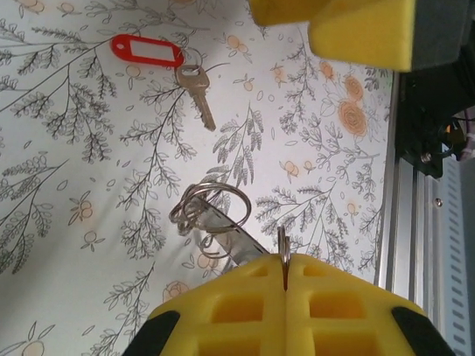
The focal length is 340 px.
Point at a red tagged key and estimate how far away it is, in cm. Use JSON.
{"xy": [134, 49], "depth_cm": 22.9}
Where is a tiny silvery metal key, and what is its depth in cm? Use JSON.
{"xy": [192, 78], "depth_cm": 24.9}
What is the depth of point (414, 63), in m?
0.132
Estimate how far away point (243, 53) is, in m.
0.289
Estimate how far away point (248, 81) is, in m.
0.281
